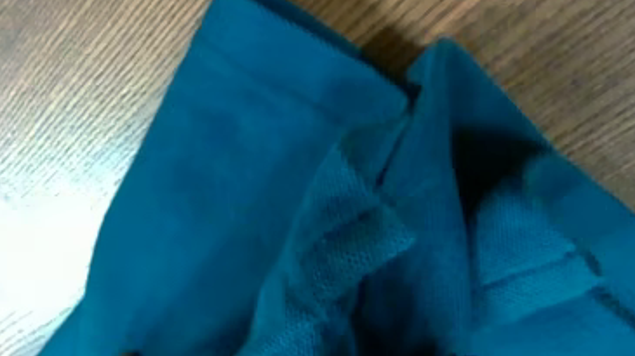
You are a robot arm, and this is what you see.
The actual distance between the point at 394,186 and the point at 406,54 is close to 5.2 cm.
The actual distance between the point at 66,47 and the point at 312,320 is close to 13.6 cm.
The actual distance between the point at 588,217 and the point at 531,99 is close to 3.4 cm.
Looking through the camera, the point at 531,99 is about 15.2 cm away.
The nearer to the camera, of the point at 394,186 and the point at 406,54, is the point at 394,186.
Seen from the camera, of the point at 588,217 and the point at 66,47 the further one is the point at 66,47.
The point at 280,117 and the point at 312,320 differ in depth, and the closer of them is the point at 312,320.
